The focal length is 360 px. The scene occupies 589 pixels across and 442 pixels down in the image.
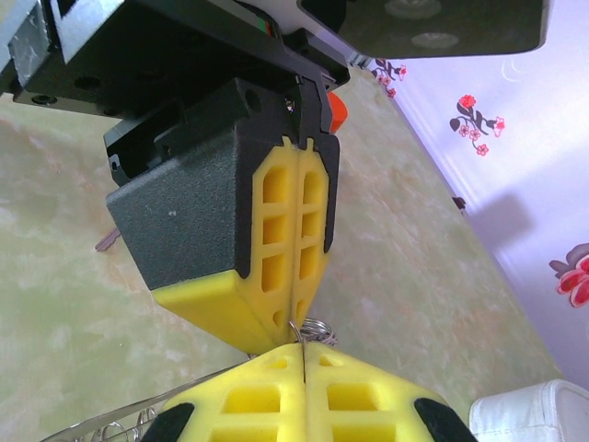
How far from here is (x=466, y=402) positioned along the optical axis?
393 millimetres

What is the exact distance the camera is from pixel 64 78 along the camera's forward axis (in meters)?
0.081

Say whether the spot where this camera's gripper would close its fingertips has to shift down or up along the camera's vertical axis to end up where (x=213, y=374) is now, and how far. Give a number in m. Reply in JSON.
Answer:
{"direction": "down", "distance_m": 0.083}

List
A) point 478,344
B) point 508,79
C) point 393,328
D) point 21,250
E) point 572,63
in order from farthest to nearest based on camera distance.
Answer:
point 508,79, point 572,63, point 478,344, point 393,328, point 21,250

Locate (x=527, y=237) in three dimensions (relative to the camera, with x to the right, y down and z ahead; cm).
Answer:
(36.8, 2.5, 56.7)

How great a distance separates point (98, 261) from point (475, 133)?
2.024 feet

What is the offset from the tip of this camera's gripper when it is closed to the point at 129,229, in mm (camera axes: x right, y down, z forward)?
(-52, -34, 13)

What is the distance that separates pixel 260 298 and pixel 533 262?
605 mm

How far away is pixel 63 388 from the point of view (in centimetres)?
23.1

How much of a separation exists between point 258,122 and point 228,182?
18mm

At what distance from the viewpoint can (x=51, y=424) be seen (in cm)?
21.9

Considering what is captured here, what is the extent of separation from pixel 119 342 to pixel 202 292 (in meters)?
0.211

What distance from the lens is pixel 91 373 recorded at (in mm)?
243

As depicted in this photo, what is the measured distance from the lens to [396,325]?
404 millimetres

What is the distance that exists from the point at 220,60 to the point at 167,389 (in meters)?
0.250

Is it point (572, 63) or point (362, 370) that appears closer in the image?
point (362, 370)

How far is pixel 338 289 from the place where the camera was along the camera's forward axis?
39.2 cm

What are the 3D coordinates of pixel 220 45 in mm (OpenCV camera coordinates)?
(-17, -39, 78)

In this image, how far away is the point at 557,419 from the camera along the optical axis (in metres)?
0.311

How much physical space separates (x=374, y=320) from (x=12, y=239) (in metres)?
0.336

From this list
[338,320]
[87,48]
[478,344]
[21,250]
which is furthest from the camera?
[478,344]

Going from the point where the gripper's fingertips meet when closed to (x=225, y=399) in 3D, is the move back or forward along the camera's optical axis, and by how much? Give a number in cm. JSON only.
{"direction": "back", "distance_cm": 2.5}

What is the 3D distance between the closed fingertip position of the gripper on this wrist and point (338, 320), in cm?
28.7

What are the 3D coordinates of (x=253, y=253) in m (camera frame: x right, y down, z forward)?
(-0.011, 0.008, 0.090)

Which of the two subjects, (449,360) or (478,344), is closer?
(449,360)

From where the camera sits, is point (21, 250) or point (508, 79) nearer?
point (21, 250)

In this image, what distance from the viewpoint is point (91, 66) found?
0.249 feet
